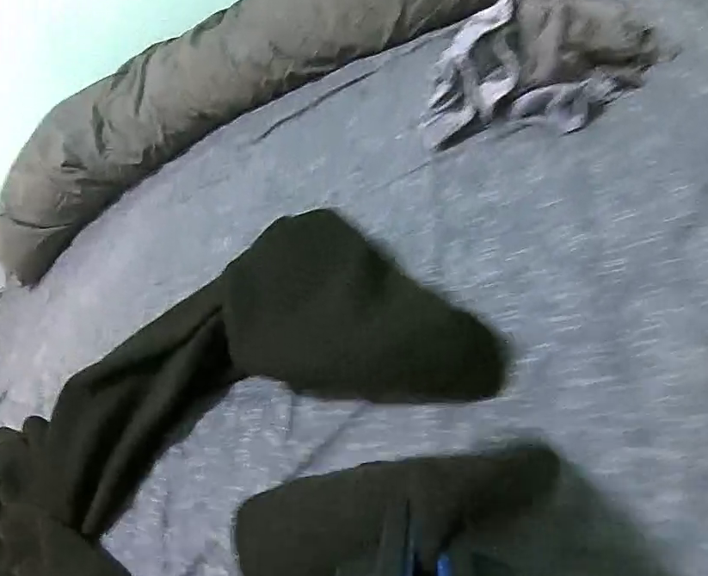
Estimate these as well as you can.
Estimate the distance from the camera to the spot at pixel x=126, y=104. 910 millimetres.
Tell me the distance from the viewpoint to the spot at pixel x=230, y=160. 760 millimetres.
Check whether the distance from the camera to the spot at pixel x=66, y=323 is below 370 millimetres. No.
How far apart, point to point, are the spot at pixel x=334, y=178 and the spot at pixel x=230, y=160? 277 millimetres.
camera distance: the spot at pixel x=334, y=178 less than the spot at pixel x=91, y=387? No.
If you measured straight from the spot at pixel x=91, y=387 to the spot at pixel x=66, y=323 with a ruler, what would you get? 360 millimetres.
